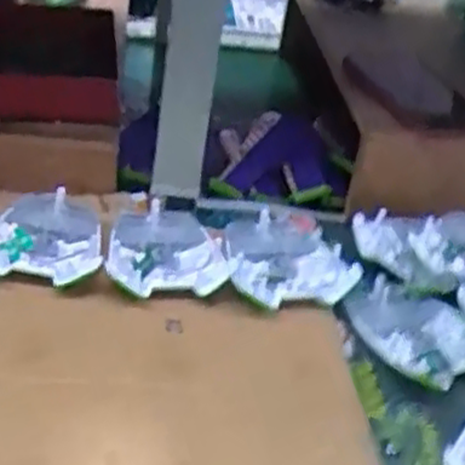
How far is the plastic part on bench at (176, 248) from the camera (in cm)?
67.2
